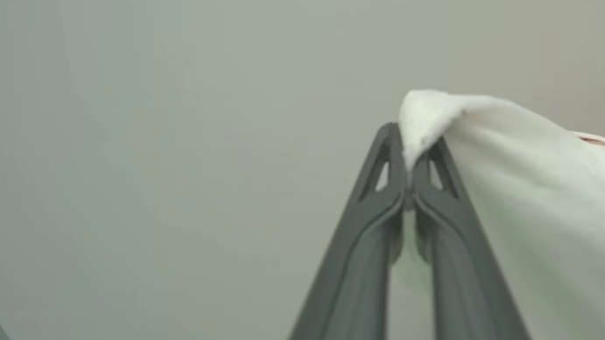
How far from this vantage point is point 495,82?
349 millimetres

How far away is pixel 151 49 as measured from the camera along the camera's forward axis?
367 mm

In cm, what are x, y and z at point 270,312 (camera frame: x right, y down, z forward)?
(-2.7, 13.2, 43.5)

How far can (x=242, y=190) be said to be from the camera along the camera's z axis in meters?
0.40

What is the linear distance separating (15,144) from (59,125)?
0.138ft

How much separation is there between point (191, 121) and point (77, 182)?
110mm

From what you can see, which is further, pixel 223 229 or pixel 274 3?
pixel 223 229

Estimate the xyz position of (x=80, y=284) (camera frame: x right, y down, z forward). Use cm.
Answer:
(-19.4, 10.0, 44.0)

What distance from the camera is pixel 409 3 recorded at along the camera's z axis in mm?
337

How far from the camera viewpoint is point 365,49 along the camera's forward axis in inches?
13.86

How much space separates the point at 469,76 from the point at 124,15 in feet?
0.95

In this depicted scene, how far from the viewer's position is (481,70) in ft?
1.14

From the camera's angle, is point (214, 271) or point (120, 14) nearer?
point (120, 14)

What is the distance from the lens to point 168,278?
431mm

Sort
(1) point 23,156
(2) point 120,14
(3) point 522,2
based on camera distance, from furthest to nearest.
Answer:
(1) point 23,156 → (2) point 120,14 → (3) point 522,2

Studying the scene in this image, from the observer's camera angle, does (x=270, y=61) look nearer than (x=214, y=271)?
Yes

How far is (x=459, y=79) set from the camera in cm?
35.3

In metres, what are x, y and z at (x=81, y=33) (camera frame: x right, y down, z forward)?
(-0.176, -0.111, 0.369)

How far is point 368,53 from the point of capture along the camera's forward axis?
0.35 meters

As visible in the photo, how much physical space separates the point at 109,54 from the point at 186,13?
0.07 meters

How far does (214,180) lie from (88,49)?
0.480 ft

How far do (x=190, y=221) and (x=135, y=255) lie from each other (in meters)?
0.06

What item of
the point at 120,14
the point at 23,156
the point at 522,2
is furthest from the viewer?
the point at 23,156
